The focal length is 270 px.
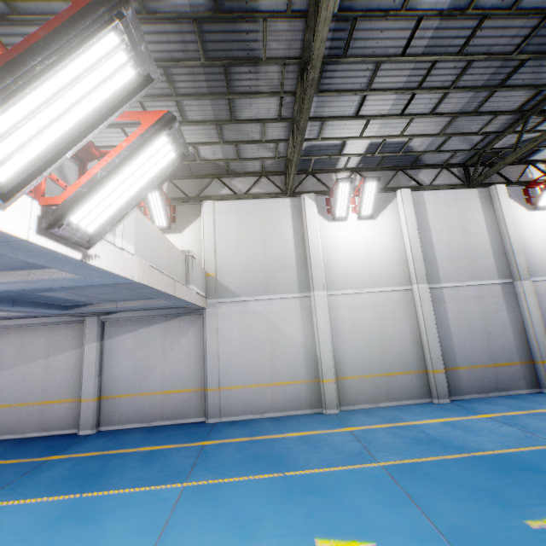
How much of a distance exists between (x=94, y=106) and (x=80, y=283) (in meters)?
2.99

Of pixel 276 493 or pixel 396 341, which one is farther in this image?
pixel 396 341

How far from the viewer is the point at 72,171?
119 inches

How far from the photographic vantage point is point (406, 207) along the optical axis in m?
10.8

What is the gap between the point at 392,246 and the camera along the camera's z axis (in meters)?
10.7

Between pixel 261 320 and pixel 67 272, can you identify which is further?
pixel 261 320

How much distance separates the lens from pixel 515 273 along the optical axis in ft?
34.3

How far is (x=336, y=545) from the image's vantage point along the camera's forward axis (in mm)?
3678

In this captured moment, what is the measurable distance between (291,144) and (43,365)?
451 inches

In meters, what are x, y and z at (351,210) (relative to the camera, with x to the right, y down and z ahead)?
(3.12, -2.50, 10.90)

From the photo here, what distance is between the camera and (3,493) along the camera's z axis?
5.64 m

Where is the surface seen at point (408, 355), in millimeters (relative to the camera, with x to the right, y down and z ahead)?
(4872, 2966, 9836)

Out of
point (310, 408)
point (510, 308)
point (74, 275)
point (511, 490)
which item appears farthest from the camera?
point (510, 308)

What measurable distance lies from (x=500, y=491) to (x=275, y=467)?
13.0 ft

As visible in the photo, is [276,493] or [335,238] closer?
[276,493]

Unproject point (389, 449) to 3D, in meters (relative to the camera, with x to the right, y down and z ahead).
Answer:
(2.69, 4.07, 6.31)

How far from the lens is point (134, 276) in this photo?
4262 millimetres

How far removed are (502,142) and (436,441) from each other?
35.6ft

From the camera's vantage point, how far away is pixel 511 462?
17.6 ft

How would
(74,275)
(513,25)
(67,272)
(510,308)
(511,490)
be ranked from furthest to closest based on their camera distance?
(510,308) → (513,25) → (511,490) → (74,275) → (67,272)

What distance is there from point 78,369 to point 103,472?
448cm

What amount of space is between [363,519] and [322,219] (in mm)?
8848

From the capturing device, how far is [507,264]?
35.1 feet
